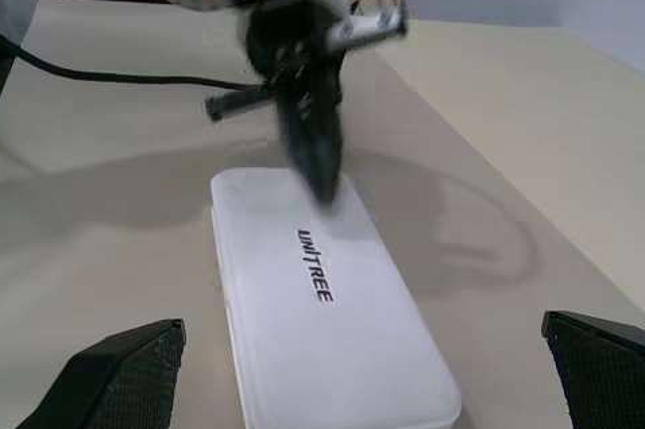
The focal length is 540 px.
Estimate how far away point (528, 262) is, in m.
0.327
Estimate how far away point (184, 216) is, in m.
0.315
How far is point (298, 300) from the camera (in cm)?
23.7
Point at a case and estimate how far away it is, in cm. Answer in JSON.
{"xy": [324, 325], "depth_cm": 22.7}
